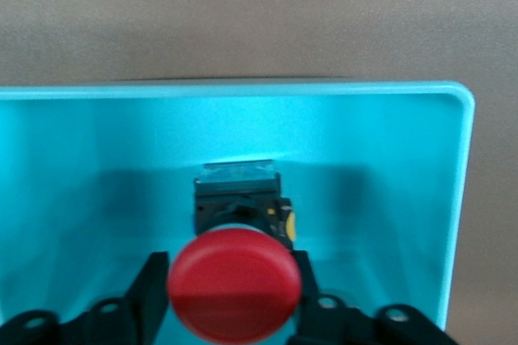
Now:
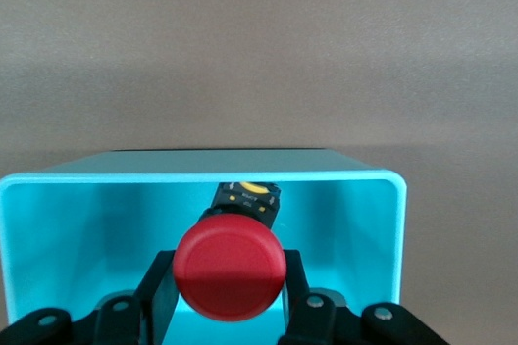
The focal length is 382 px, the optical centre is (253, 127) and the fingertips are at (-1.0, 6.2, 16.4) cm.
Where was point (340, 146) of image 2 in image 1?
[372, 76]
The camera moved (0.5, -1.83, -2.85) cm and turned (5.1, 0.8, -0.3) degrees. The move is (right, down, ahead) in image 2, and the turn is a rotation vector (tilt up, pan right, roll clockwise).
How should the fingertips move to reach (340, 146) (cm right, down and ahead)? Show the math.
Same point in image 1: (372, 76)
Lens distortion: small
Without the rotation = (372, 76) rotated by (-5.1, -0.8, 0.3) degrees = (365, 111)
Shift in y = 111 - 146 = -35 px
Pixels from centre = 111 - 127 = -16 px
Depth = (focal length × move down - pixels from centre × move ahead) / shift = (382 × (-1.83) - (-16) × (-2.85)) / (-35) = (-699.06 - 45.6) / (-35) = -744.66 / (-35) = 21.3 cm
Right of the camera = (x - centre x) × depth / focal length = (340 - 253) × 21.3 / 382 = 4.9 cm
Down from the camera = (y - centre y) × depth / focal length = (146 - 127) × 21.3 / 382 = 1.1 cm
Offset = (right, down, depth) - fingertips = (4.9, 1.1, 21.3) - (-1.0, 6.2, 16.4) = (5.9, -5.1, 4.9) cm
Would the fingertips close on that exact spot? no
